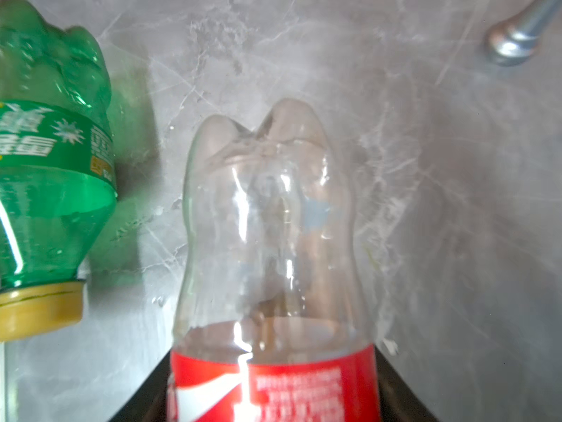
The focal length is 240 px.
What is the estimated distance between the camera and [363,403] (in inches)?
2.33

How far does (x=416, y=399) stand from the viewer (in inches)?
2.31

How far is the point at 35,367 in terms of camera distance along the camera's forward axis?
12.8cm

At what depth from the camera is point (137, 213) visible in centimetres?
14.7

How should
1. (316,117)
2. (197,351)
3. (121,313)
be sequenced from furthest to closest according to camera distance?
(316,117), (121,313), (197,351)

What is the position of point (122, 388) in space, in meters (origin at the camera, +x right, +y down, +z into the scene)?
(-0.084, 0.087, 0.124)

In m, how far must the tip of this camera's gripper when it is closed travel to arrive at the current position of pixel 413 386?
0.080

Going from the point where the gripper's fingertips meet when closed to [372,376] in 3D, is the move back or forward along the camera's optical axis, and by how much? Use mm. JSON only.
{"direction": "back", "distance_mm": 30}

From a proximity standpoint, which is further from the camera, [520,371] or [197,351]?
[520,371]

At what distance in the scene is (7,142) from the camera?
94 mm

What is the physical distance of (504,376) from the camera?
12.1 centimetres

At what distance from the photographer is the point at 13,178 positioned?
0.096m

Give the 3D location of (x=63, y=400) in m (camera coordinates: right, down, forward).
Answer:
(-0.115, 0.093, 0.124)

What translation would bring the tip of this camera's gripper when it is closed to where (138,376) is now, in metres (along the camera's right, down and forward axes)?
(-0.072, 0.034, 0.030)

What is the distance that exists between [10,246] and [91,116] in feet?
0.224

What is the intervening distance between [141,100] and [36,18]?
0.059 m

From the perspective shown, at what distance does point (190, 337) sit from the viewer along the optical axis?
0.095 m

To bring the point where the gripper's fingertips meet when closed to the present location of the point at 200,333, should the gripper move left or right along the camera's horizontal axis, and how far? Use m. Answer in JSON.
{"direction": "left", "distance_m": 0.028}

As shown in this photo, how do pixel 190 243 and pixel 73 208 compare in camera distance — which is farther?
pixel 190 243

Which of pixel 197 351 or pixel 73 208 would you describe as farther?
pixel 73 208

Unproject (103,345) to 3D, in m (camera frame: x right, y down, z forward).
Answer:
(-0.098, 0.069, 0.130)

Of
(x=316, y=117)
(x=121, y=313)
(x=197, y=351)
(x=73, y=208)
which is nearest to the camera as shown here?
(x=197, y=351)

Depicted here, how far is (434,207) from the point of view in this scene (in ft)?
0.466

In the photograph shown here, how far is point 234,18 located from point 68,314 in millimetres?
212

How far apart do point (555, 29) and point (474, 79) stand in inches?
2.86

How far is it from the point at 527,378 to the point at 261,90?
210 millimetres

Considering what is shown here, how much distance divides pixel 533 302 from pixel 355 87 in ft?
0.501
